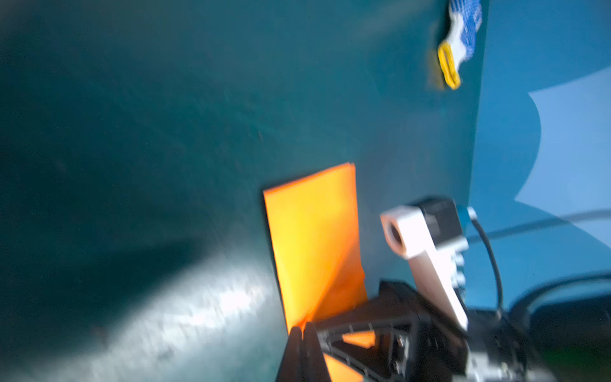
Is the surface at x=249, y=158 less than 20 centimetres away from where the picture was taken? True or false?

True

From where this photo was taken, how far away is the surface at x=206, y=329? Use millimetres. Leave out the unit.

120

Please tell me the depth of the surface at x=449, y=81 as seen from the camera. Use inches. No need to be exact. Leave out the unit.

12

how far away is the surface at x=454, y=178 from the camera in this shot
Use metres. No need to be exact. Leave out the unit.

0.41

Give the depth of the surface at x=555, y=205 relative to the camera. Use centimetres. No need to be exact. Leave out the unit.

43

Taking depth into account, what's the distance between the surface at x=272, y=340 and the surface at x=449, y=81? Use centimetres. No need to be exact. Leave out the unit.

39

